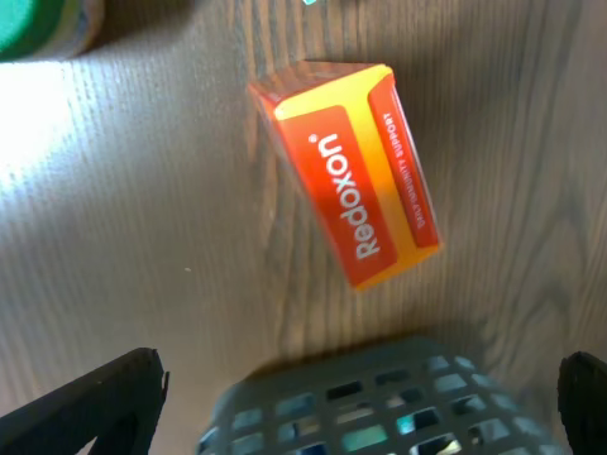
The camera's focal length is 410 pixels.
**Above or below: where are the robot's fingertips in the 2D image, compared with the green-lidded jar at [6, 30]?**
Below.

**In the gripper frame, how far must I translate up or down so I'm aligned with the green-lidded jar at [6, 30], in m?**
0.072 meters up.

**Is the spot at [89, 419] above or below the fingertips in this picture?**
Below.

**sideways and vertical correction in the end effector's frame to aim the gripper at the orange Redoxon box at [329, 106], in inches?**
0.3 inches to the left / 2.0 inches up.

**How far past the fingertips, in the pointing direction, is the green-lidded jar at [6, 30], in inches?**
3.1 inches.

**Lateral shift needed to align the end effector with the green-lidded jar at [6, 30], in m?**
0.116 meters to the left.

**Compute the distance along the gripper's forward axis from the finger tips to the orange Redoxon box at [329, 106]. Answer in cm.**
5.1 centimeters.

